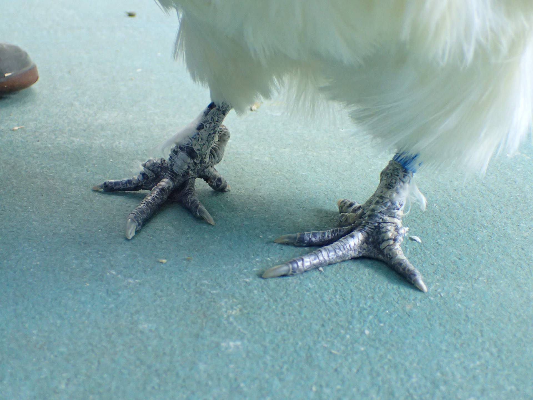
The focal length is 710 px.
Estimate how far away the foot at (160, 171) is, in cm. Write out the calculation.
Endpoints: (106, 192), (228, 105)
Real size ≈ 8.3 cm
Size in pixels = √((228 − 106)² + (192 − 105)²) = 150 px
Depth = focal length × real size ÷ size in pixels = 710 × 8.3 ÷ 150 = 39.3 cm
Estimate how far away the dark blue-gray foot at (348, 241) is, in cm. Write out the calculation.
Endpoints: (261, 274), (420, 274)
Real size ≈ 7.4 cm
Size in pixels = 420 − 261 = 159 px
Depth = focal length × real size ÷ size in pixels = 710 × 7.4 ÷ 159 = 33.0 cm
